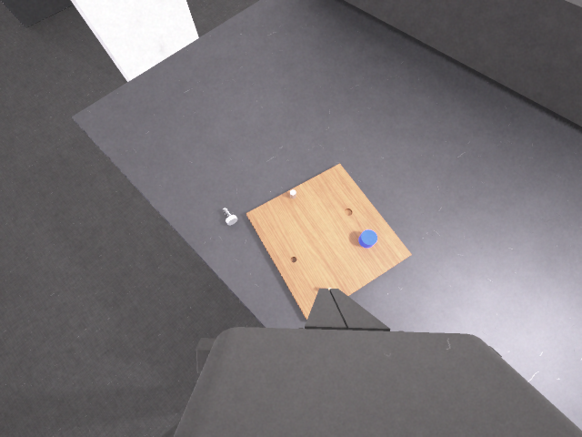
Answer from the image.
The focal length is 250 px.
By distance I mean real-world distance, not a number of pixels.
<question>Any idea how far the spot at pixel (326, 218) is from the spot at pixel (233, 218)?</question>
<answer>15 cm</answer>
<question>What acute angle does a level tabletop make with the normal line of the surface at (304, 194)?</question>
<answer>90°</answer>
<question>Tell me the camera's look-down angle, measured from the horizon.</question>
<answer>68°</answer>
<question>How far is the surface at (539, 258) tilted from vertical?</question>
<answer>90°</answer>
